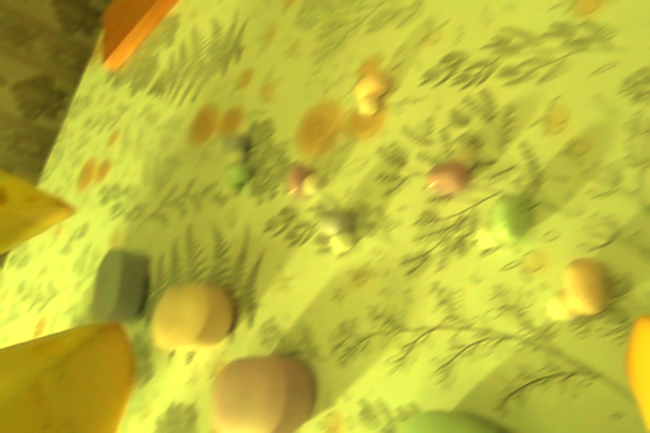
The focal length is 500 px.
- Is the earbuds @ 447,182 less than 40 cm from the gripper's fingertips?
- Yes.
